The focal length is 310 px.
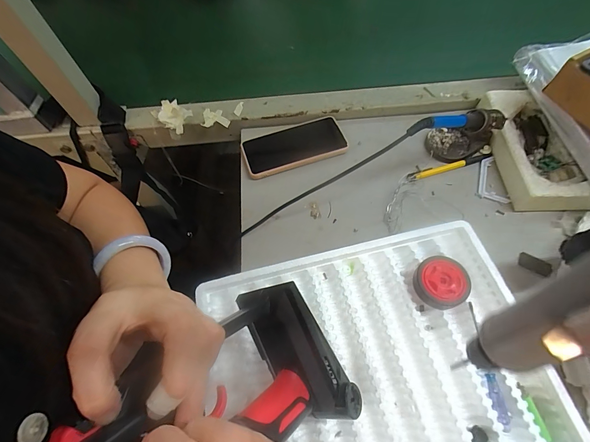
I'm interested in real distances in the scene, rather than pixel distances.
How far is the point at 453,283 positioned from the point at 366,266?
9.7 centimetres

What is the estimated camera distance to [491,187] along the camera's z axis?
18.04 inches

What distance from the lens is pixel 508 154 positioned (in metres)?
0.450

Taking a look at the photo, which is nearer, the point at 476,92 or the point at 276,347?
the point at 276,347

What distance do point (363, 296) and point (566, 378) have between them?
23.3 centimetres

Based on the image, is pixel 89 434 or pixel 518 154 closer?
pixel 89 434

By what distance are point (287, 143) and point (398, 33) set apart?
447 mm

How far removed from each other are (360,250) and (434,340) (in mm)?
132

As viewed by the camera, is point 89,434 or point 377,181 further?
point 377,181

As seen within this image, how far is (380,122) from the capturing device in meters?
0.522

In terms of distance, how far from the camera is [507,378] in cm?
31.9

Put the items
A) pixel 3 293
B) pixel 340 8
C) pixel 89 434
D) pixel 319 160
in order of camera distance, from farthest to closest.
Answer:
pixel 340 8, pixel 319 160, pixel 3 293, pixel 89 434

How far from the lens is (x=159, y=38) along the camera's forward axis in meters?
0.700

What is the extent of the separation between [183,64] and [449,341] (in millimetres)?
721

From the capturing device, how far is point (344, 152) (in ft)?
1.606

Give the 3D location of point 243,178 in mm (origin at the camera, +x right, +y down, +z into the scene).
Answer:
(-80, -66, 481)

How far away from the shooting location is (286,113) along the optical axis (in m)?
0.516

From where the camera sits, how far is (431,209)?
44.5 centimetres

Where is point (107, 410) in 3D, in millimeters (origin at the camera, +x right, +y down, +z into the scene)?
(-87, 88, 144)

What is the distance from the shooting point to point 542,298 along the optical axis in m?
0.143

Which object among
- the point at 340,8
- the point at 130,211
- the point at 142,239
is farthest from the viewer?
the point at 340,8

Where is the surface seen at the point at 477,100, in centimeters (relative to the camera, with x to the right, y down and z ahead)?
(30.1, -20.0, 51.1)

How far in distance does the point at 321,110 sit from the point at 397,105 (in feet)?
0.417
